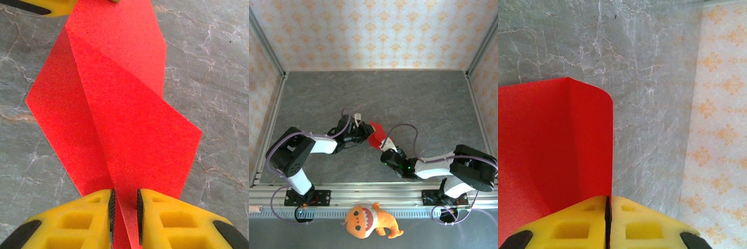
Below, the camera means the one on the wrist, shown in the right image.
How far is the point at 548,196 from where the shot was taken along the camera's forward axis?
134 millimetres

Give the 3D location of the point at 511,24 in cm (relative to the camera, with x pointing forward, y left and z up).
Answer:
(10.8, 5.6, 5.0)

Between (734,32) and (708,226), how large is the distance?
1.834 ft

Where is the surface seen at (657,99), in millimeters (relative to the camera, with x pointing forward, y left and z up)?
(338, -53, 38)

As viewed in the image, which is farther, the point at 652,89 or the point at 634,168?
the point at 652,89

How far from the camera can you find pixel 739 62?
25.05 inches

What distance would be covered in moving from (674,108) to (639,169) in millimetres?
184

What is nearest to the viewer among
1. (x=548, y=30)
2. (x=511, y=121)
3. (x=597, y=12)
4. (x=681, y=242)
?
(x=681, y=242)

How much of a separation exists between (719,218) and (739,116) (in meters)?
0.292

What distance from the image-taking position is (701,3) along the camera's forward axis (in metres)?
0.602

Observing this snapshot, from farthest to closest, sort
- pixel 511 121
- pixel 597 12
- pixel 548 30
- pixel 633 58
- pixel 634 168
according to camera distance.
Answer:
pixel 634 168, pixel 633 58, pixel 597 12, pixel 548 30, pixel 511 121

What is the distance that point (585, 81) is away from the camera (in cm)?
16.9

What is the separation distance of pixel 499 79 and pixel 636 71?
0.562ft

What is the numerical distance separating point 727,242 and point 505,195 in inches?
26.80

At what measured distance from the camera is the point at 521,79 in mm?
117

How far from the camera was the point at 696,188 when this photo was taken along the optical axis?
65.9 centimetres

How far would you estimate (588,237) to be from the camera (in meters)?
0.062

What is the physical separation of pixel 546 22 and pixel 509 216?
11.2 centimetres

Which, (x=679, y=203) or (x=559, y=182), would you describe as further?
(x=679, y=203)

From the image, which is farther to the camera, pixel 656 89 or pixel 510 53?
pixel 656 89

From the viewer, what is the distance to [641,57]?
0.264 m

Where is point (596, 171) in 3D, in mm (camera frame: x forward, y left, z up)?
(150, 18, -32)

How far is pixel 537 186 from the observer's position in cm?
12.7
